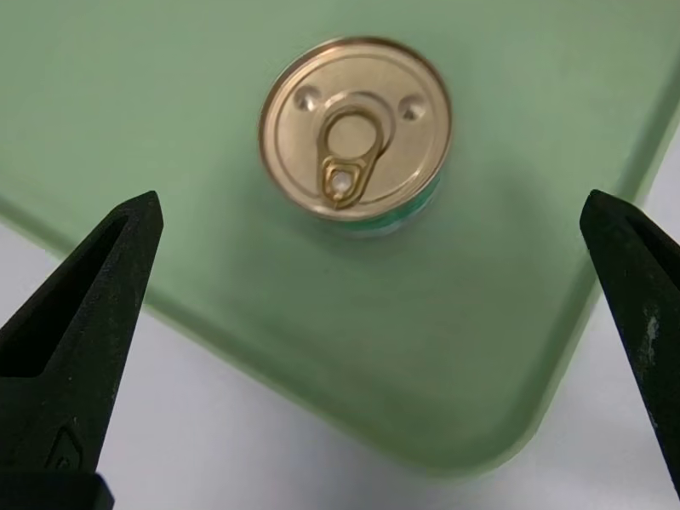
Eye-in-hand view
Measured across, the small round tin can comes to 6.5 cm.
Of the small round tin can and the tray, nearest the camera position is the small round tin can.
